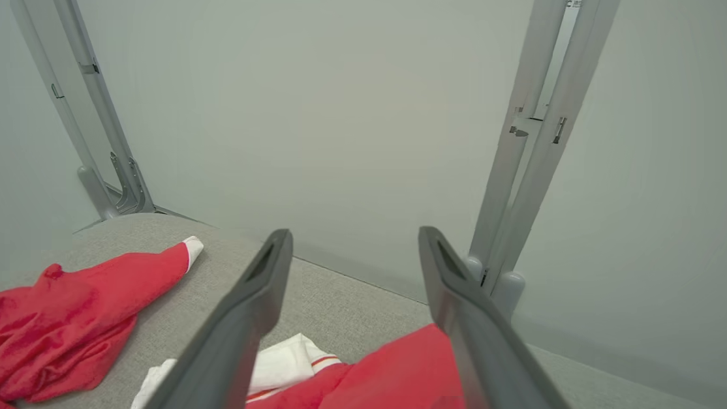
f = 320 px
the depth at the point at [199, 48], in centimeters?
about 62.3 cm
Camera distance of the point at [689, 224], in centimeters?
about 40.9 cm
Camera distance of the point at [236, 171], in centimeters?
about 74.9 cm
